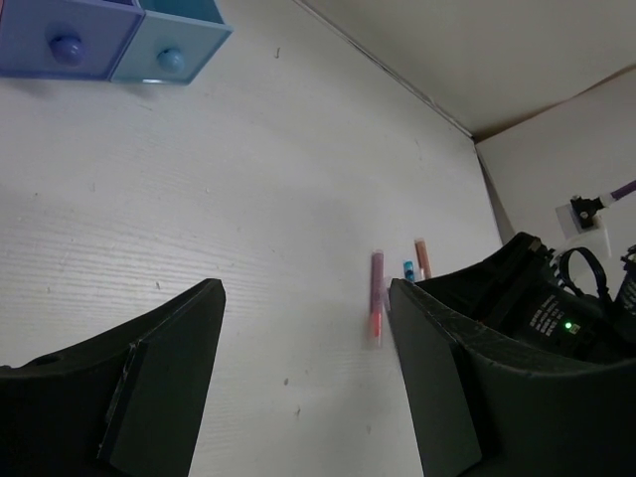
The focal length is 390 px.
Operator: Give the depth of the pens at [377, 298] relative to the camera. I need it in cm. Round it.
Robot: 44 centimeters.
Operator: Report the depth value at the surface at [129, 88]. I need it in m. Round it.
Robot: 0.31 meters.
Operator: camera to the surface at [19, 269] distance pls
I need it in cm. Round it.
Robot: 22 centimeters.
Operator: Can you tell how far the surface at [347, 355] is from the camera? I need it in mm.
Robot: 383 millimeters.
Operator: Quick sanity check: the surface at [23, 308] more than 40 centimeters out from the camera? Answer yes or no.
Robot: No.
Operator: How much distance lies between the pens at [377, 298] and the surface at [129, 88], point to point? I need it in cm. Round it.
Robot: 31 centimeters.
